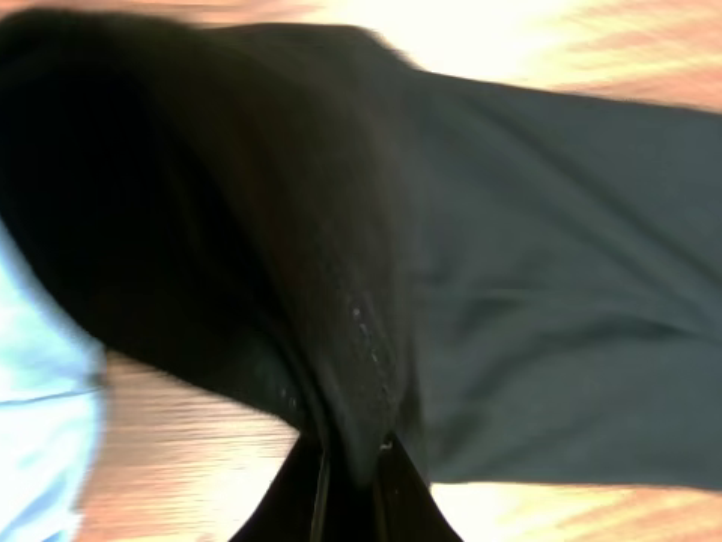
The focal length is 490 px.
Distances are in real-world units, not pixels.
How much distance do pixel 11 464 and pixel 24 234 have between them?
10.5 centimetres

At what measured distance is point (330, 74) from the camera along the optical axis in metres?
0.20

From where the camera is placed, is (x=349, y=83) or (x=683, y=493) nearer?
(x=349, y=83)

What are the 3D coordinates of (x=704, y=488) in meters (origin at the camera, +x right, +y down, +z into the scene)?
(0.208, 0.132, 0.298)

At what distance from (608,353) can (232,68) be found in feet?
0.76

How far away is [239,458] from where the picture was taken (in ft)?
0.80

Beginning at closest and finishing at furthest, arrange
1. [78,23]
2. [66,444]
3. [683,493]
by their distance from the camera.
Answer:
[78,23], [66,444], [683,493]

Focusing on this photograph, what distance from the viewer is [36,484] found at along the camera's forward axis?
212 millimetres

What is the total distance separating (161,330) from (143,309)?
0.01 m

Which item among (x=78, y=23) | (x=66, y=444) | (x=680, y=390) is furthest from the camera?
(x=680, y=390)

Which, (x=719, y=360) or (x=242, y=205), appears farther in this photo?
(x=719, y=360)

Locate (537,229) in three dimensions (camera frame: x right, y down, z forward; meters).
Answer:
(0.085, -0.020, 0.237)

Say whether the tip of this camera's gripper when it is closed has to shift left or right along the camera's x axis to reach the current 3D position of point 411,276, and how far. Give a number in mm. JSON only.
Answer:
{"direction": "right", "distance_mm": 26}

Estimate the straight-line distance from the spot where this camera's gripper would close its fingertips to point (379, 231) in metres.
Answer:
0.13

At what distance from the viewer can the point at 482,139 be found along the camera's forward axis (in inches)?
8.63

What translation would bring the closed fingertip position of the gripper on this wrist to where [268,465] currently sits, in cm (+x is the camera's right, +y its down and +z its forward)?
(-4.4, 6.6, 15.3)

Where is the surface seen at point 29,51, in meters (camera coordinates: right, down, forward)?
(-0.123, -0.081, 0.176)

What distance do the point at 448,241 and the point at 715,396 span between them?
0.625ft

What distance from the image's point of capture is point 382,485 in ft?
0.22

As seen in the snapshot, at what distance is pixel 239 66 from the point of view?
0.19 meters

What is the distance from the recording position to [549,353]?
25.5 centimetres

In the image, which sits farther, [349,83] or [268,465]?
[268,465]

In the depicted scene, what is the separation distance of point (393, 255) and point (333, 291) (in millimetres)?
32

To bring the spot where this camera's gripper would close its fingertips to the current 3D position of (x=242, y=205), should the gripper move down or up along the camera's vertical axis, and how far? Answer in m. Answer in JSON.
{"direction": "up", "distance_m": 0.061}

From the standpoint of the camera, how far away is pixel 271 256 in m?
0.21

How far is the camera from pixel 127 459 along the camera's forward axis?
0.23 m

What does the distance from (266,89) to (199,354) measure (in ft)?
0.39
